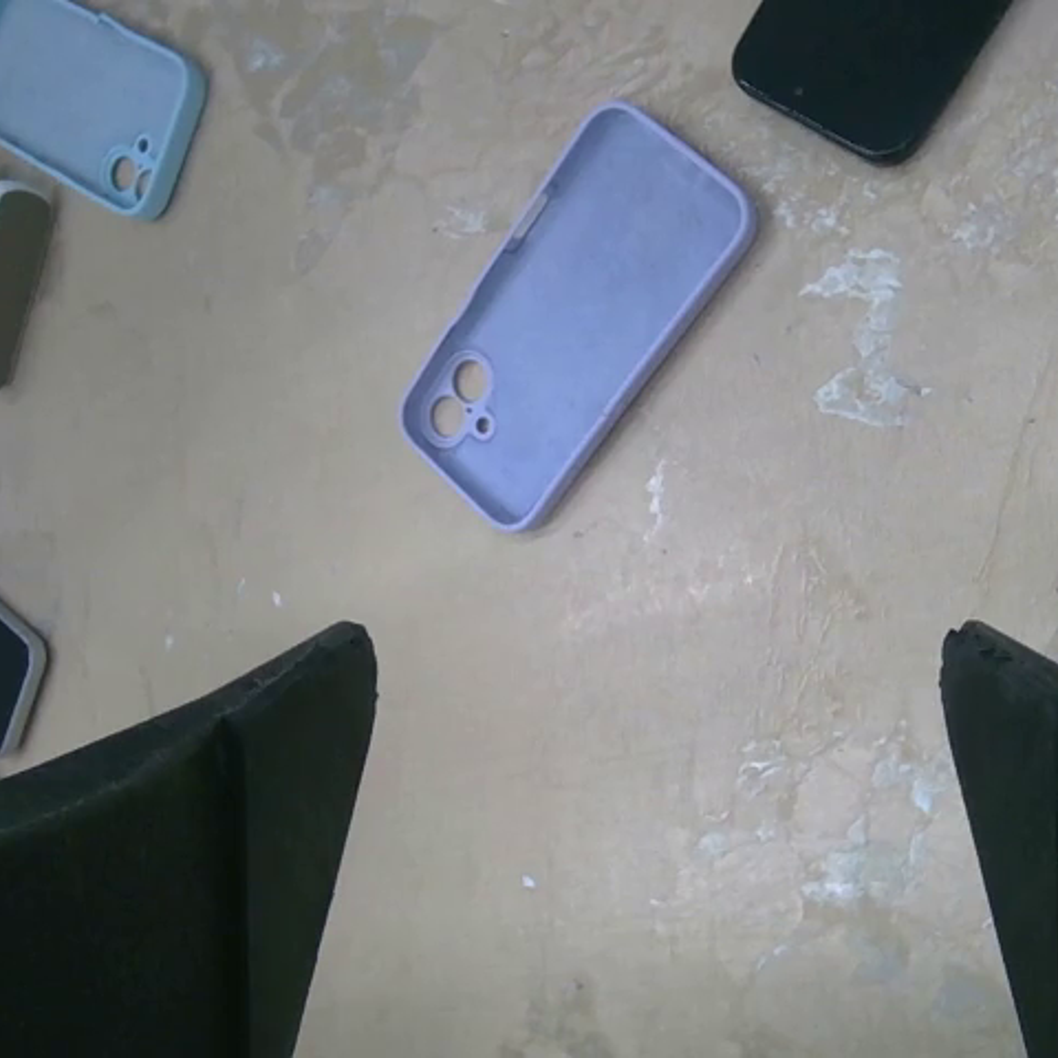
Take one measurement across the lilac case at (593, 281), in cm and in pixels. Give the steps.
Actual size ≈ 15.4 cm
Opposite edges: (445, 476), (693, 150)
Size in the image = √((693 - 445)² + (476 - 150)²) = 410 px
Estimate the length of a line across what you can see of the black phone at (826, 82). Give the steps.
Actual size ≈ 7.1 cm
Opposite edges: (739, 82), (959, 82)
Size in the image = 959 - 739 = 220 px
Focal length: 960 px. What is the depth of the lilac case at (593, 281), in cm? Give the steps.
Depth = focal length · actual size / size in the image = 960 · 15.4 / 410 = 36.1 cm
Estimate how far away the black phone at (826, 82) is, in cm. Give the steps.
Depth = focal length · actual size / size in the image = 960 · 7.1 / 220 = 31.0 cm
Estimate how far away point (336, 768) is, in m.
0.132
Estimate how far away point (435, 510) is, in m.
0.384
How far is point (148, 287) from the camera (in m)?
0.440
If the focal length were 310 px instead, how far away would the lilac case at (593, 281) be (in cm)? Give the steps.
Depth = focal length · actual size / size in the image = 310 · 15.4 / 410 = 11.6 cm
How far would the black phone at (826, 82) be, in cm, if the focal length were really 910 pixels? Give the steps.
Depth = focal length · actual size / size in the image = 910 · 7.1 / 220 = 29.4 cm
